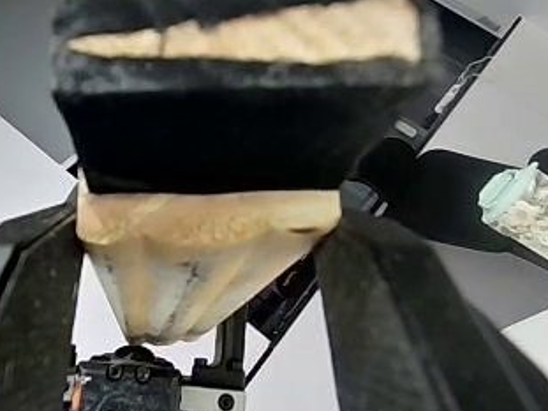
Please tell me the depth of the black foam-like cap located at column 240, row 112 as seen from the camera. 70 mm
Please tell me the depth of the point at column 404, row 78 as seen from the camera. 69 mm
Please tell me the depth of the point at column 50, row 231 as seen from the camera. 79 mm
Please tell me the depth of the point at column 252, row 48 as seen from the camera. 67 mm
